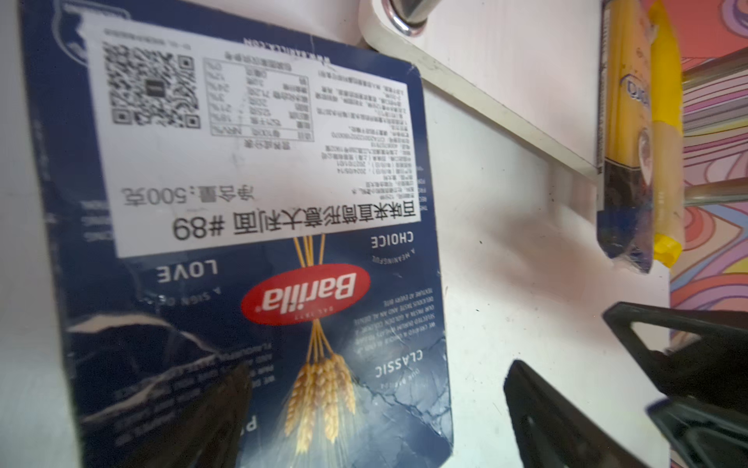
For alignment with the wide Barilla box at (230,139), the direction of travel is left.
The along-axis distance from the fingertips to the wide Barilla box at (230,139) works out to 1.2 in.
